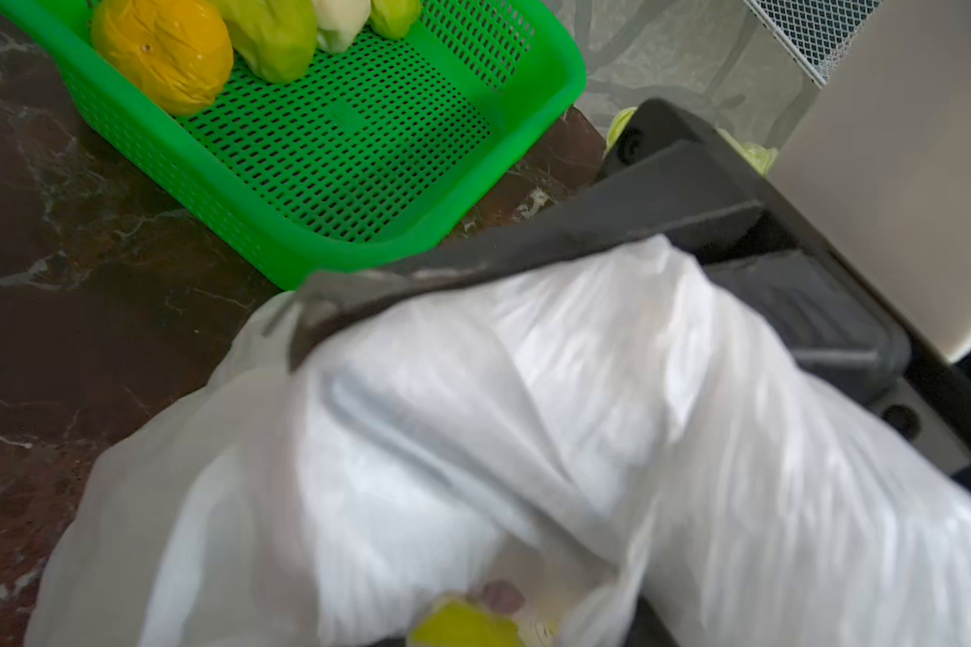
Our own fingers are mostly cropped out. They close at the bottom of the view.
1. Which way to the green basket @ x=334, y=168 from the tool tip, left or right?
left
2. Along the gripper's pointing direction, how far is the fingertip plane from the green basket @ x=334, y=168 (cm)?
about 34.0 centimetres
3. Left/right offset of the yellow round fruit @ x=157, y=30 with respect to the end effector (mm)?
left 204 millimetres
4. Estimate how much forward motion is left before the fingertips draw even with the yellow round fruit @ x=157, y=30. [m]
about 0.276 metres
